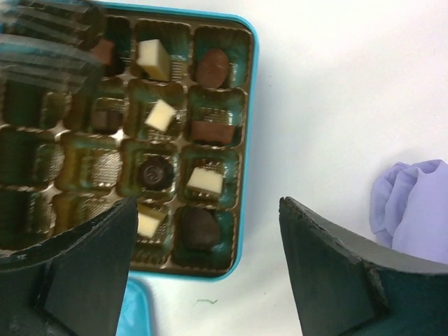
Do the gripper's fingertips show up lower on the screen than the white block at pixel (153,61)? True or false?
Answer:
true
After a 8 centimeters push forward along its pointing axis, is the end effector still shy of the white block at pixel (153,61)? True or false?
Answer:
true
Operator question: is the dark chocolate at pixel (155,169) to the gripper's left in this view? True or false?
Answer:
true
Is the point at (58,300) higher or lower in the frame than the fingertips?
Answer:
lower
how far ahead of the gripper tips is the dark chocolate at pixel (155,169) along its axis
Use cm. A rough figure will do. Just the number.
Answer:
6
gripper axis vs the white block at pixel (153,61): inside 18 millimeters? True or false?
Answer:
false
